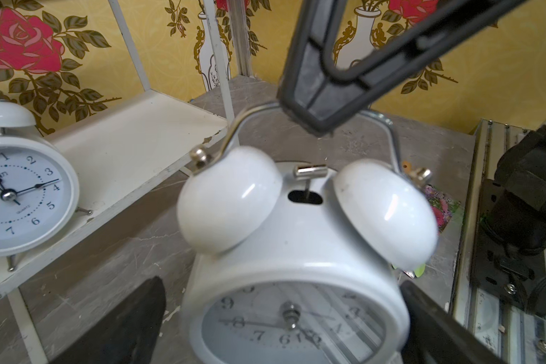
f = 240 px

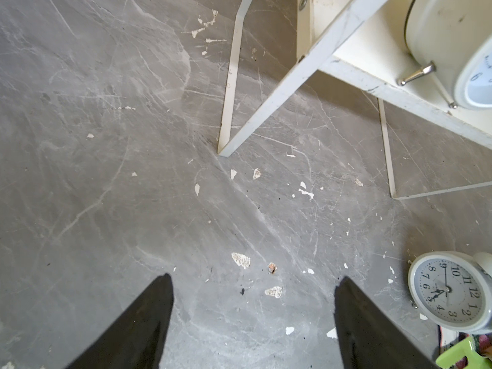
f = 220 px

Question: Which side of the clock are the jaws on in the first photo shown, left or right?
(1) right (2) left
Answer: 1

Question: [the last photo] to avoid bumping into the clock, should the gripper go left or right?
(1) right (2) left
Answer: 2

